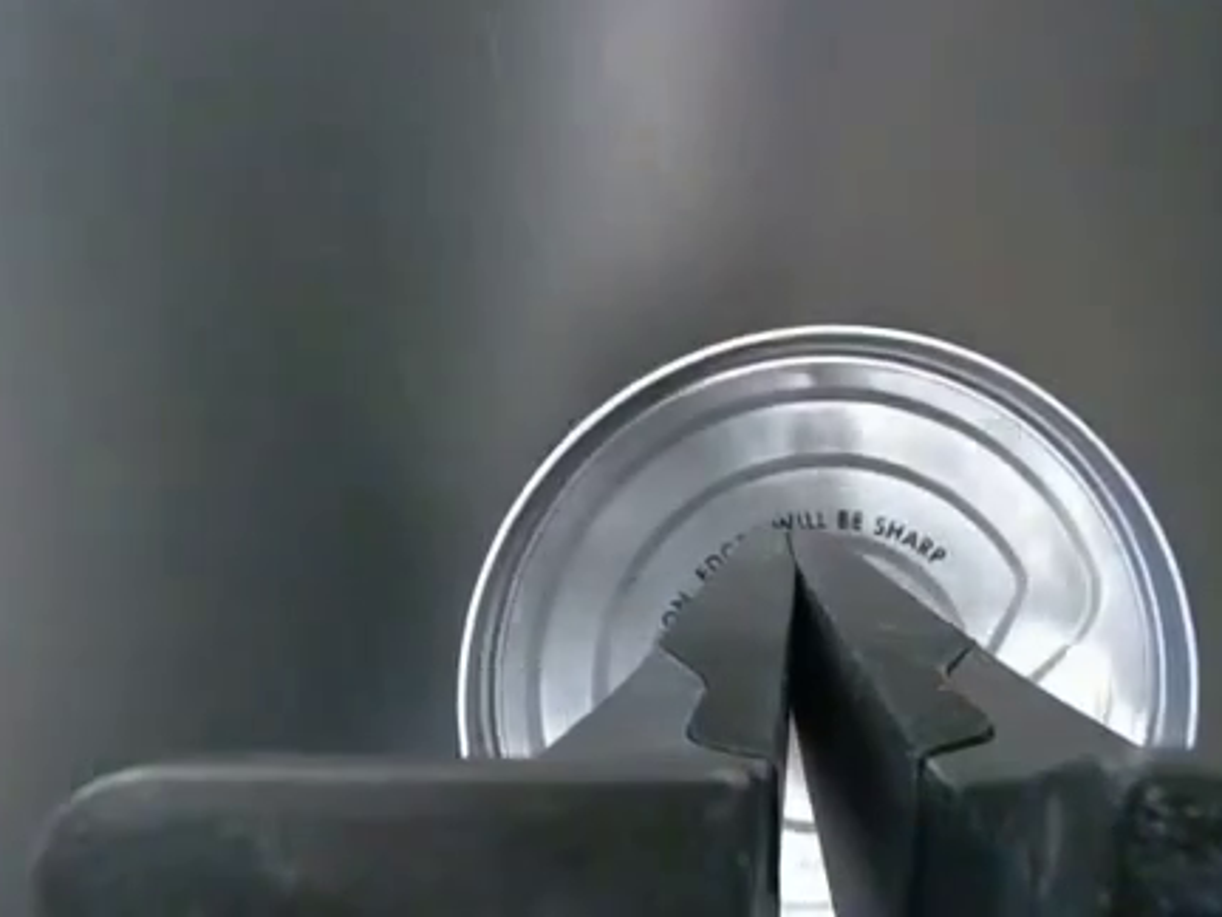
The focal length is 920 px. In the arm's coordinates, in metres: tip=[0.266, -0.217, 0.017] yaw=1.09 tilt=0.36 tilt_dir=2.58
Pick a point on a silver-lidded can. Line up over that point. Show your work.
Silver-lidded can: pixel (756, 417)
Where the gripper would land: (775, 549)
Error right in the picture ≈ -0.002 m
Error up in the picture ≈ 0.019 m
Picture right, in the arm's axes = (cos(yaw), sin(yaw)) = (cos(1.09), sin(1.09)) = (0.462, 0.887)
Picture up, in the arm's axes = (-sin(yaw), cos(yaw)) = (-0.887, 0.462)
Move = error right · picture right + error up · picture up = -0.002 · (0.462, 0.887) + 0.019 · (-0.887, 0.462) = (-0.018, 0.007) m
New position = tip + move = (0.266, -0.217) + (-0.018, 0.007) = (0.248, -0.210) m
Length of the move = √((-0.018)² + 0.007²) = 0.019 m
Lined up already (within 0.02 m)? 0.019 < 0.02, so yes
